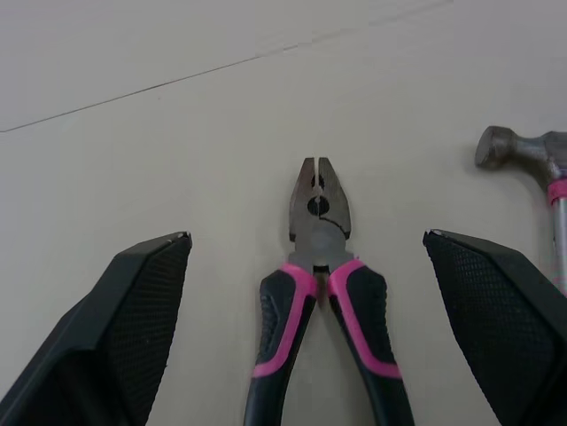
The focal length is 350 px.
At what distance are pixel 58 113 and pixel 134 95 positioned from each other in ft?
0.19

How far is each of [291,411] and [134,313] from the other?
9.0 cm

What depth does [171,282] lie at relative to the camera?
3.39 inches

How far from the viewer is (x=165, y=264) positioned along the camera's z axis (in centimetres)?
8.2

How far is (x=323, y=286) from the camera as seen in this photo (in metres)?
0.15

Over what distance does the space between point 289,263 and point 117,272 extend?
87 millimetres

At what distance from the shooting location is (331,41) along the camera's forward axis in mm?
244

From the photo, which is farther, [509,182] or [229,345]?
[509,182]

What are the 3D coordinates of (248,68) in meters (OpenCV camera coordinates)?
(-0.021, -0.101, 0.241)

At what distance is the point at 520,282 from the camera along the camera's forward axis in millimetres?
65

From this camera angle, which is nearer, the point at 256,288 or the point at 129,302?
the point at 129,302

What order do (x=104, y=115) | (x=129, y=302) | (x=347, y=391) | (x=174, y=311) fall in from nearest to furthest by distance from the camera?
(x=129, y=302)
(x=174, y=311)
(x=347, y=391)
(x=104, y=115)

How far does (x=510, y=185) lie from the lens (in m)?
0.16

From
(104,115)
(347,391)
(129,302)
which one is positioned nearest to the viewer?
(129,302)

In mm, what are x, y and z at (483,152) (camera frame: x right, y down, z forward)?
(99, -30, 166)

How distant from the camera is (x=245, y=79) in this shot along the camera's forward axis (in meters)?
0.24

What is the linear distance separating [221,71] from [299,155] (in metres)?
0.10

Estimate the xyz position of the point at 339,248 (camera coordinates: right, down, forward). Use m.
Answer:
(0.026, 0.015, 0.149)

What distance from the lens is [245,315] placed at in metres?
0.15

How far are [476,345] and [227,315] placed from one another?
0.10 metres

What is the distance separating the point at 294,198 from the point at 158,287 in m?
0.10

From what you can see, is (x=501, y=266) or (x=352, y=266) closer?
(x=501, y=266)

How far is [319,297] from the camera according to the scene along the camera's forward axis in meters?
0.15
